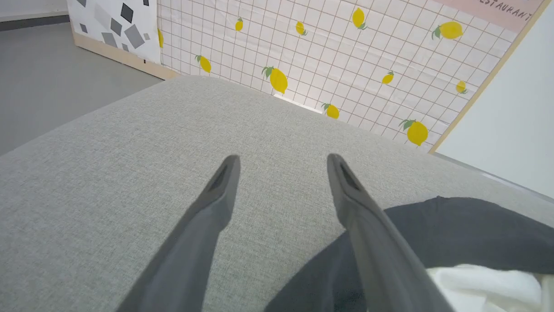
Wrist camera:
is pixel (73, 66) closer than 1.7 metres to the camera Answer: Yep
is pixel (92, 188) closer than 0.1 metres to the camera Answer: Nope
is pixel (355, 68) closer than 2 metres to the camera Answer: Yep
